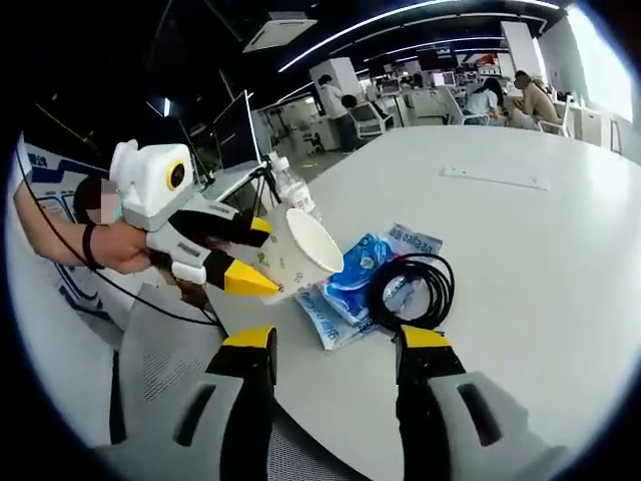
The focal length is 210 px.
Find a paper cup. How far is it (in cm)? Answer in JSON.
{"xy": [298, 256], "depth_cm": 16.5}
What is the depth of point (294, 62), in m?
3.811
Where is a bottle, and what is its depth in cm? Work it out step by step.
Position in the image: (292, 189)
Endpoints: (280, 196), (305, 182)
Apparent span = √((305 − 280)² + (196 − 182)²) = 29 px
Real span ≈ 5.3 cm
Distance from the camera = focal length × real span / apparent span = 210 × 5.3 / 29 = 38.4 cm
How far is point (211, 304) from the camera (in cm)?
38.3
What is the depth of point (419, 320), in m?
0.206
